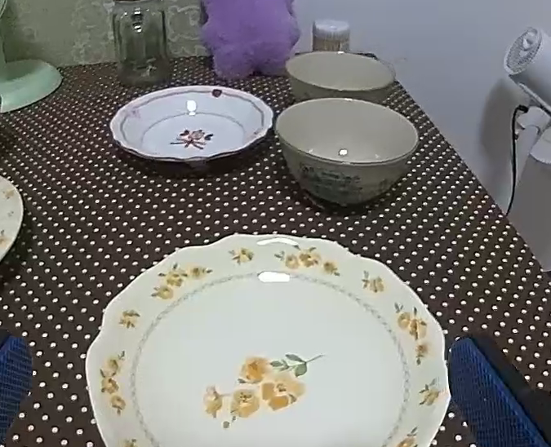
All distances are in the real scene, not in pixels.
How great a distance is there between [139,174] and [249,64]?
0.272m

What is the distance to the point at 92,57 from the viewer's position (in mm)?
756

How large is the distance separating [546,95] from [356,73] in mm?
361

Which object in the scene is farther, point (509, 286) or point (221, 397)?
point (509, 286)

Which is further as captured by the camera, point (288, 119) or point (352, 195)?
point (288, 119)

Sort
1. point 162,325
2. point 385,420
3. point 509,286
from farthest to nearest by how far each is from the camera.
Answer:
1. point 509,286
2. point 162,325
3. point 385,420

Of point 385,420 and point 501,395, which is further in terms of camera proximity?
point 385,420

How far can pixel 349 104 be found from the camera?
0.478m

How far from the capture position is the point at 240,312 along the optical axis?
1.124 feet

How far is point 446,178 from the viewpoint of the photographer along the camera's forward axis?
50.5 cm

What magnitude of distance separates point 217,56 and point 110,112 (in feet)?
0.574

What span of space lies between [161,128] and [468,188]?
1.125ft

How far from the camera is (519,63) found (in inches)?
28.00

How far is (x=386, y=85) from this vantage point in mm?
518

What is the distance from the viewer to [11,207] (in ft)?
1.277

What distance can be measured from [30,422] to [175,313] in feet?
0.401

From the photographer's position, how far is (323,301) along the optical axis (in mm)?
350

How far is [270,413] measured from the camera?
11.20 inches

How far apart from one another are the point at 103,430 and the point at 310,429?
0.116 m

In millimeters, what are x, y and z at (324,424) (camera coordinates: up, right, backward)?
(-118, 30, -278)

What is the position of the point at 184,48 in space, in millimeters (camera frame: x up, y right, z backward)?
(283, -145, -774)

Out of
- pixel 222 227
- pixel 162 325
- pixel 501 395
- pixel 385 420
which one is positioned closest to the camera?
pixel 501 395

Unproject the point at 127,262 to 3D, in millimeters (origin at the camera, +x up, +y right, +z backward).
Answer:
(-32, -118, -394)
